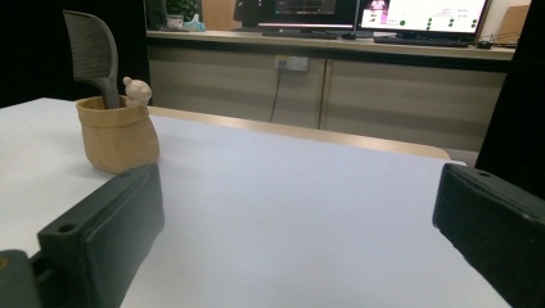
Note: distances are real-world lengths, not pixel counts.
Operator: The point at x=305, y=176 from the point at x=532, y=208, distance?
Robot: 268 mm
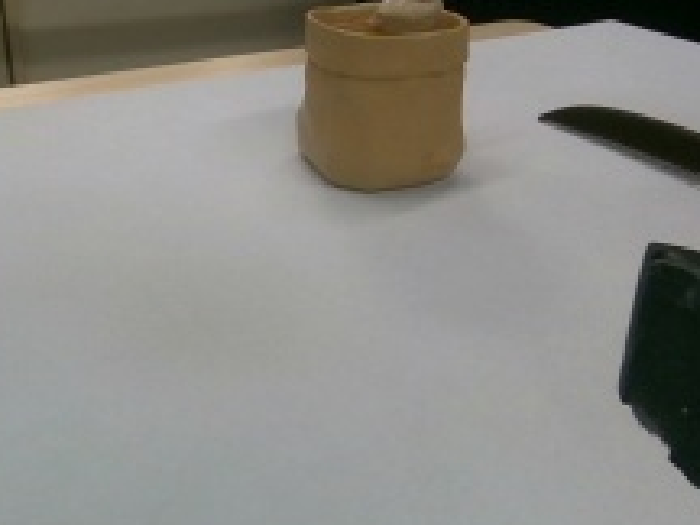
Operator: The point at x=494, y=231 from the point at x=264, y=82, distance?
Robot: 214 mm
